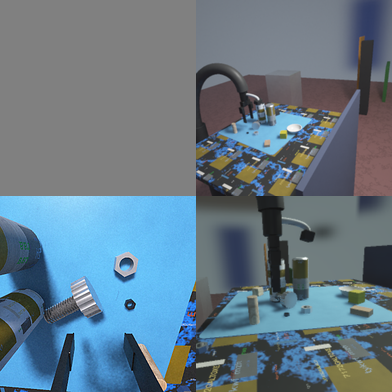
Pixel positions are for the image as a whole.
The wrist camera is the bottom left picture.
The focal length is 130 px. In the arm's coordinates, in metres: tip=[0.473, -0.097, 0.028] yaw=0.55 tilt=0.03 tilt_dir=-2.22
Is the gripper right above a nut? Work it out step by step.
Nut: at (131, 307)
Going straight down, the gripper lands at: (97, 315)
Error right in the image ≈ 0.046 m
Error up in the image ≈ 0.015 m
Image right, in the arm's axes = (cos(yaw), sin(yaw)) = (cos(0.55), sin(0.55)) = (0.853, 0.523)
Image up, in the arm's axes = (-sin(yaw), cos(yaw)) = (-0.523, 0.853)
Move = error right × image right + error up × image up = 0.046 × (0.853, 0.523) + 0.015 × (-0.523, 0.853) = (0.031, 0.037) m
Target = tip + move = (0.473, -0.097) + (0.031, 0.037) = (0.504, -0.060) m
Length of the move = √(0.031² + 0.037²) = 0.048 m
Lined up (within 0.02 m)? 0.048 ≥ 0.02, so no
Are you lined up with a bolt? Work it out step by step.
Bolt: at (81, 300)
Going straight down, the gripper lands at: (97, 315)
Error right in the image ≈ -0.018 m
Error up in the image ≈ 0.041 m
Image right, in the arm's axes = (cos(yaw), sin(yaw)) = (cos(0.55), sin(0.55)) = (0.853, 0.523)
Image up, in the arm's axes = (-sin(yaw), cos(yaw)) = (-0.523, 0.853)
Move = error right × image right + error up × image up = -0.018 × (0.853, 0.523) + 0.041 × (-0.523, 0.853) = (-0.037, 0.026) m
Target = tip + move = (0.473, -0.097) + (-0.037, 0.026) = (0.436, -0.071) m
Length of the move = √((-0.037)² + 0.026²) = 0.045 m
Lined up (within 0.02 m)? 0.045 ≥ 0.02, so no
